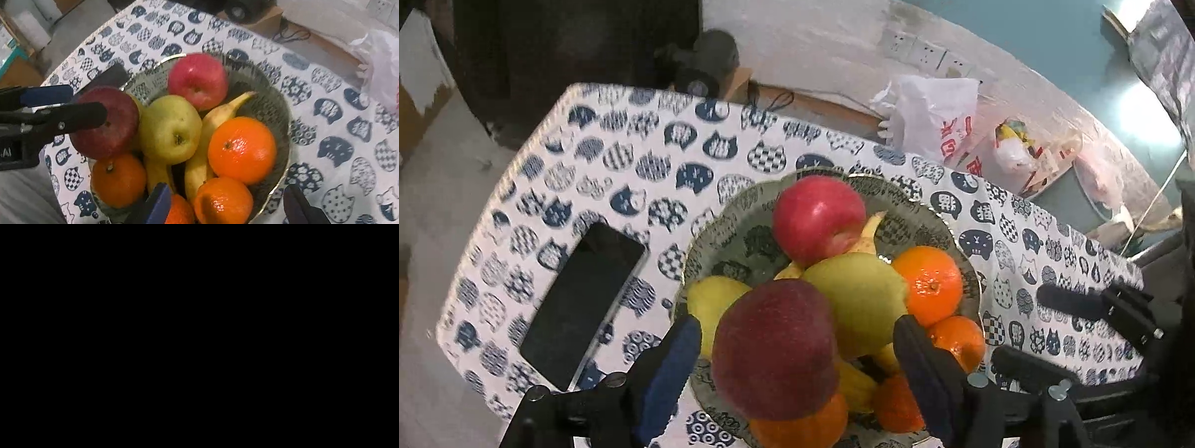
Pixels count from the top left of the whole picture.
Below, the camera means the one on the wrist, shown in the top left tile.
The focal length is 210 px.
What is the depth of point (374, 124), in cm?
20.9
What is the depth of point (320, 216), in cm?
8.1
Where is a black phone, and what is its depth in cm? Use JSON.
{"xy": [110, 77], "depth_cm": 33.4}
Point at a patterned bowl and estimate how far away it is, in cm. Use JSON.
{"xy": [281, 115], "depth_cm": 20.4}
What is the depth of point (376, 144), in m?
0.202
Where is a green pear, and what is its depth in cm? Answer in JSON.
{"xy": [171, 129], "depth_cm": 16.8}
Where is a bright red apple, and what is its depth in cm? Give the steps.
Location: (198, 82)
Edges: (174, 64), (226, 96)
Size in the image = √((226 - 174)² + (96 - 64)²) = 61 px
True size ≈ 7.0 cm
Depth = focal length · true size / size in the image = 210 · 7.0 / 61 = 24.1 cm
